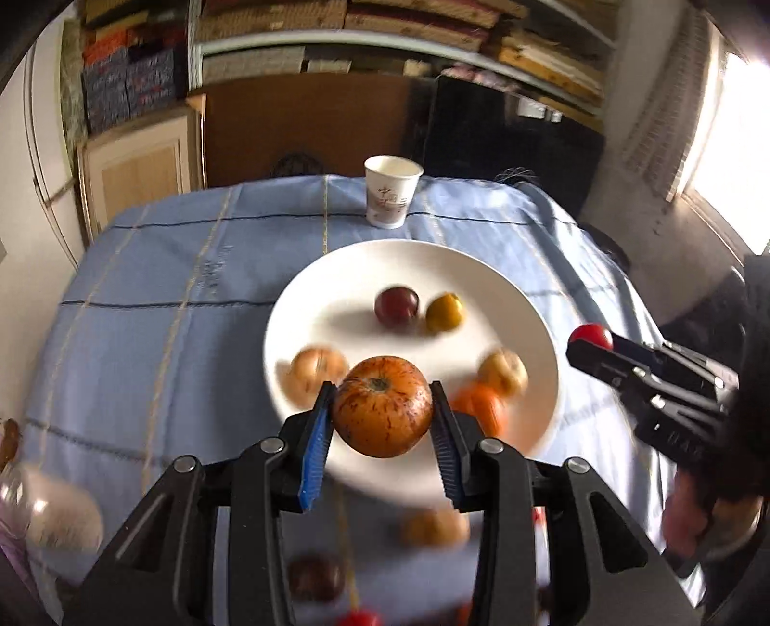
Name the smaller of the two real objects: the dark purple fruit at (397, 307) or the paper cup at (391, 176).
dark purple fruit
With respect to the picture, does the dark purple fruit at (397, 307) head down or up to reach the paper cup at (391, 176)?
up
